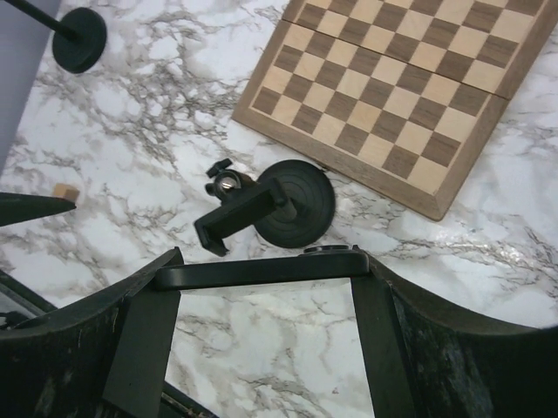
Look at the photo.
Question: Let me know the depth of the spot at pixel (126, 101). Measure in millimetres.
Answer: 547 mm

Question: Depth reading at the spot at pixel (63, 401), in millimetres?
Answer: 68 mm

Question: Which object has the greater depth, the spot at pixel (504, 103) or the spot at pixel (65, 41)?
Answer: the spot at pixel (65, 41)

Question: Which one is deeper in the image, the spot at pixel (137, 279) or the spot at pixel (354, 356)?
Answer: the spot at pixel (354, 356)

